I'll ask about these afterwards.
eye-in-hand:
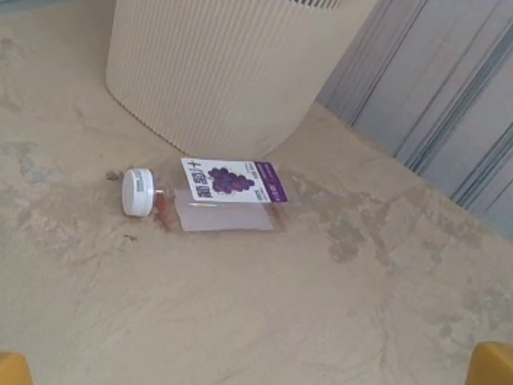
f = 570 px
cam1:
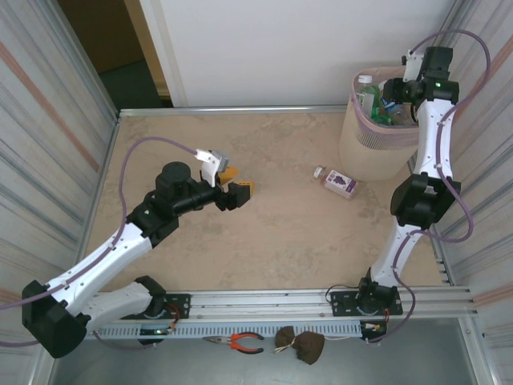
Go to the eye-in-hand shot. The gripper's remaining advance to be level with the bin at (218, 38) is 401 mm.
